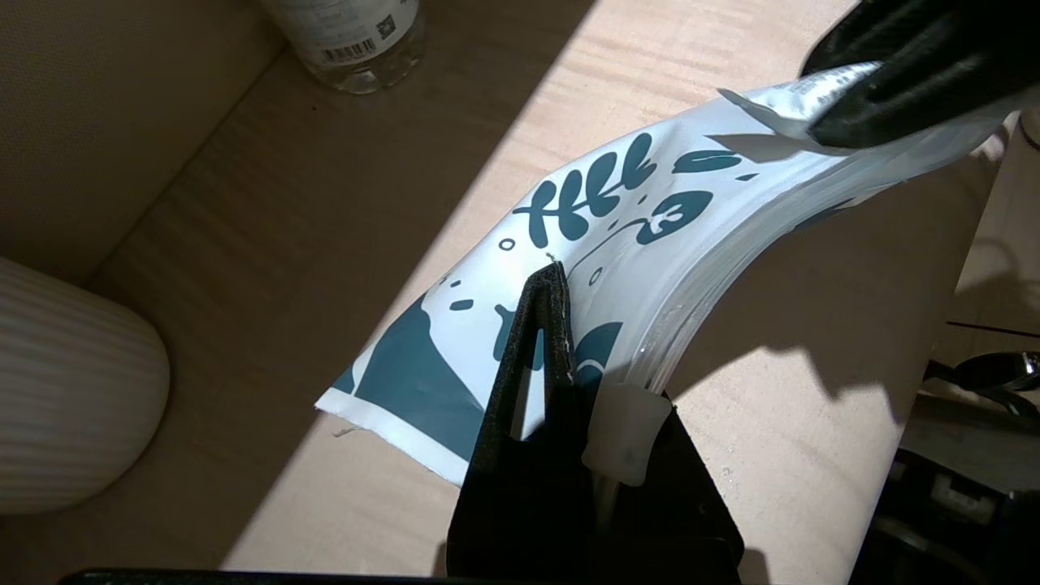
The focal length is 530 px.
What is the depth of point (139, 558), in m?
0.214
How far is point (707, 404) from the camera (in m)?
0.206
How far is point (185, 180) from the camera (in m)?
0.278
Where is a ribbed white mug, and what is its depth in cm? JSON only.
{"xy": [84, 366], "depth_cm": 19.4}
